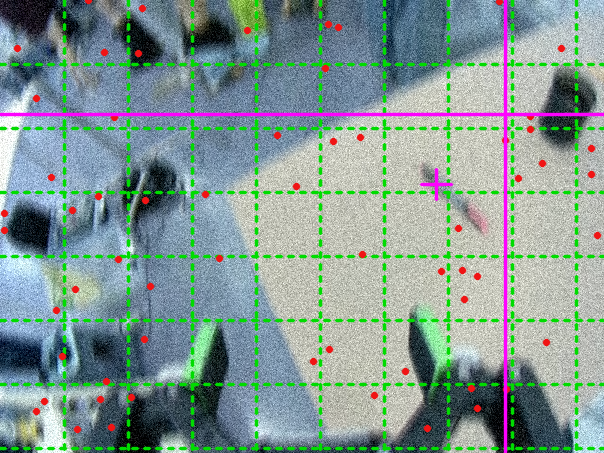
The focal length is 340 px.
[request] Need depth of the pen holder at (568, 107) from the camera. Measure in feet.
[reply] approx. 1.2 feet
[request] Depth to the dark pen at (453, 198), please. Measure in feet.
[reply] approx. 1.5 feet
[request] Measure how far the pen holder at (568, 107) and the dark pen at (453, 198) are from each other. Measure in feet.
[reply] approx. 0.8 feet
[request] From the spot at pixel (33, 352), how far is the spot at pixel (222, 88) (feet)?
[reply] approx. 6.4 feet
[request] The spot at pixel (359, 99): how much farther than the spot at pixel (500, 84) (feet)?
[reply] approx. 3.8 feet
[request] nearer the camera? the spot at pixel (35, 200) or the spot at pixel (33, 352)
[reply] the spot at pixel (33, 352)
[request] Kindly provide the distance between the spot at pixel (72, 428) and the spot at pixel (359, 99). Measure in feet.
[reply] approx. 6.9 feet
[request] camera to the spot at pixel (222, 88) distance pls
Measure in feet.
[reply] approx. 6.6 feet
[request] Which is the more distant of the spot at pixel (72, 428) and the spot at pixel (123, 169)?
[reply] the spot at pixel (123, 169)
